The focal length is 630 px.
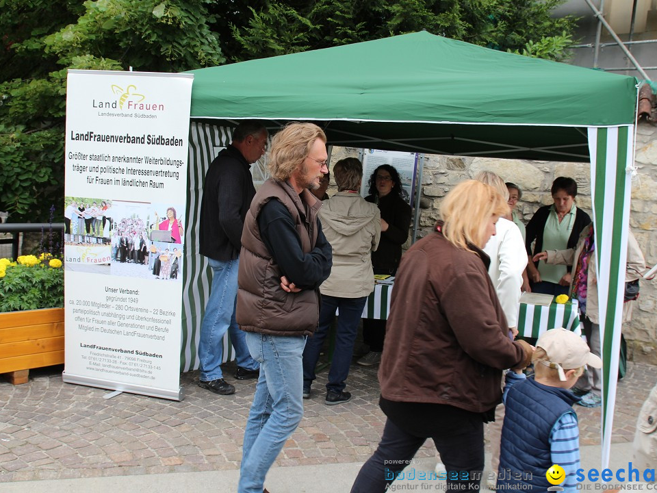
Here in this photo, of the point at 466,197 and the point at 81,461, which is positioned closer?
the point at 466,197

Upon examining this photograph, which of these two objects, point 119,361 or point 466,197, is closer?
point 466,197

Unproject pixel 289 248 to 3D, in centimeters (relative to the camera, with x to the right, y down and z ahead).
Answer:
(-17, 1, 270)

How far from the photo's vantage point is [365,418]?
4.35 m

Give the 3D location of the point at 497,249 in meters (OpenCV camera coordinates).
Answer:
(0.92, 0.02, 3.38)

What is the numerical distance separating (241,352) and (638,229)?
13.1 ft

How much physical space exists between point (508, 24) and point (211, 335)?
5.96m

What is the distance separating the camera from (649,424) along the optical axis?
1.66 metres

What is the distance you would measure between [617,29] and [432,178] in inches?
139

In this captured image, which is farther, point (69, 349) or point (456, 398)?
point (69, 349)

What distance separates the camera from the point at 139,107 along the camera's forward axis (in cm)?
426

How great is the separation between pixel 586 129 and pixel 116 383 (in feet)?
12.2

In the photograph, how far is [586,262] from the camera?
4931 millimetres

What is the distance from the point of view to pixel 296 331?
2.78 metres

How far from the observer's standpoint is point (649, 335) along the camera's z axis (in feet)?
19.8

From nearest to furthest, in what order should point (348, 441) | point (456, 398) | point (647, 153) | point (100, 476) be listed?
point (456, 398) → point (100, 476) → point (348, 441) → point (647, 153)

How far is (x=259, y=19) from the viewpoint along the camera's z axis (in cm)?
713

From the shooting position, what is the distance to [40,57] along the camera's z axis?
7.13 m

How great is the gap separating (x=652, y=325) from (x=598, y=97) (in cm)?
365

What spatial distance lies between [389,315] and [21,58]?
6546 mm

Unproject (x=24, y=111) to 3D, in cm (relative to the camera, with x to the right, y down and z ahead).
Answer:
(-314, -139, 648)

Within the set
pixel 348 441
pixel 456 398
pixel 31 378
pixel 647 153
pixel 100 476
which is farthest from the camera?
pixel 647 153

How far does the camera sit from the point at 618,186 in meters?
3.16
